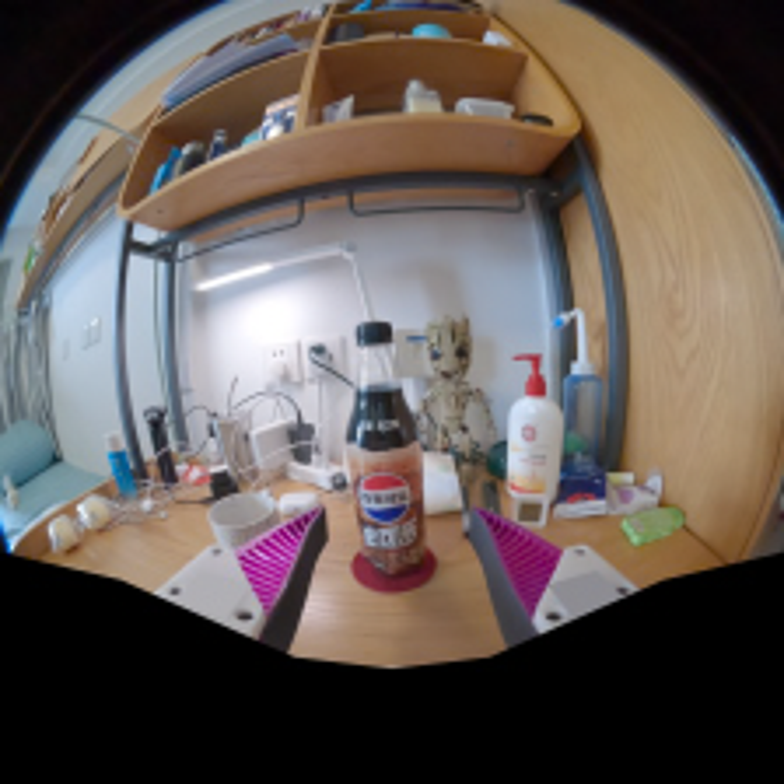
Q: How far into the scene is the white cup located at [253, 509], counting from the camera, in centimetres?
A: Estimated at 32.2 cm.
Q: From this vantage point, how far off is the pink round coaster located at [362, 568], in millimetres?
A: That's 282 mm.
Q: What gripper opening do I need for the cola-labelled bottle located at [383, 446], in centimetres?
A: About 5.5 cm, judging by the image.
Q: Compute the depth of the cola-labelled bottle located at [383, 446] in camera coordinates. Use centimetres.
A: 22.8 cm or so.
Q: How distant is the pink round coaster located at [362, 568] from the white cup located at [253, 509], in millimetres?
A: Looks like 149 mm.
